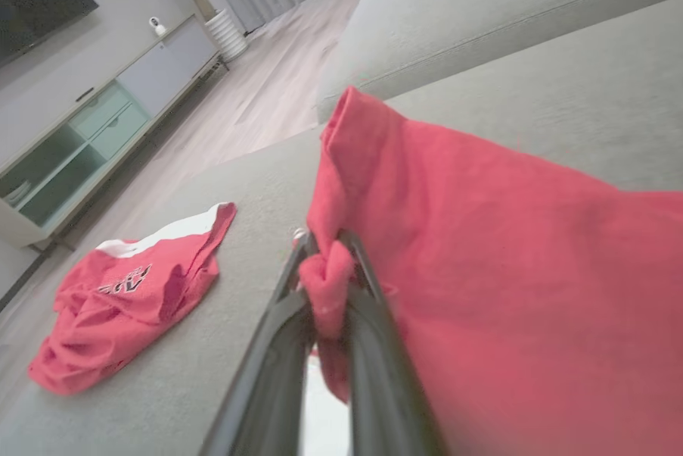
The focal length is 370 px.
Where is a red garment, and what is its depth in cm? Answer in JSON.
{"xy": [137, 284], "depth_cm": 33.9}
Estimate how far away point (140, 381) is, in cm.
30.0
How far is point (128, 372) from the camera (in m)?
0.32
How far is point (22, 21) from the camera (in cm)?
209.9
